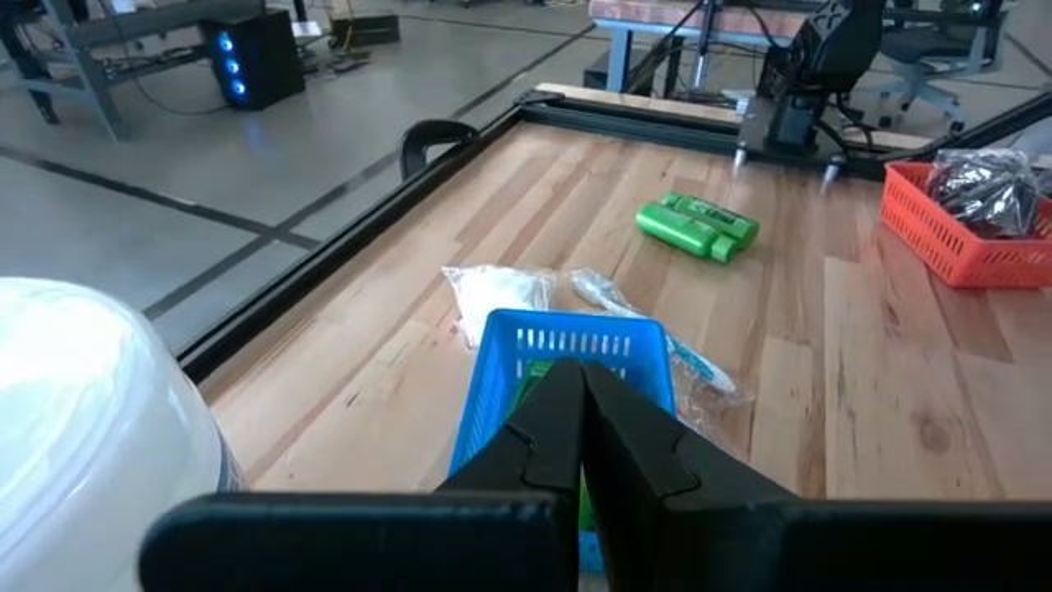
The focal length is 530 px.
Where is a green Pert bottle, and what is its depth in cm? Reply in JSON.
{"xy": [663, 222], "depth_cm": 51.7}
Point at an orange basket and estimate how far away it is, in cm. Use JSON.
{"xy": [973, 262], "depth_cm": 44.9}
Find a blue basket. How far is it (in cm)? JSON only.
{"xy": [528, 336], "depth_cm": 35.4}
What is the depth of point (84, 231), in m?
2.215
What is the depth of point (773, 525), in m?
0.037
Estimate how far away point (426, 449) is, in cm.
33.4
